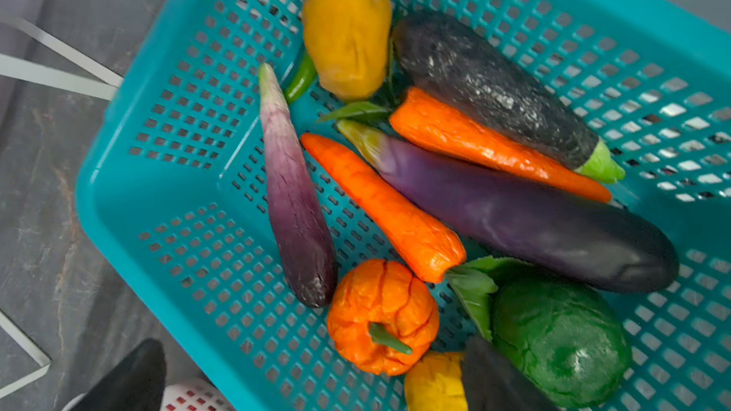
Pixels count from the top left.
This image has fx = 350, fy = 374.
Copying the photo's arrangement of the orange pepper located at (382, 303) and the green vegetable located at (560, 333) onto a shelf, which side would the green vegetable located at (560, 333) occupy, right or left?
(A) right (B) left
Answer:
A
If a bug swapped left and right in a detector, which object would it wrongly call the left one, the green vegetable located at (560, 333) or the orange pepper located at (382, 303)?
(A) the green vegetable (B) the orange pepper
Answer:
A
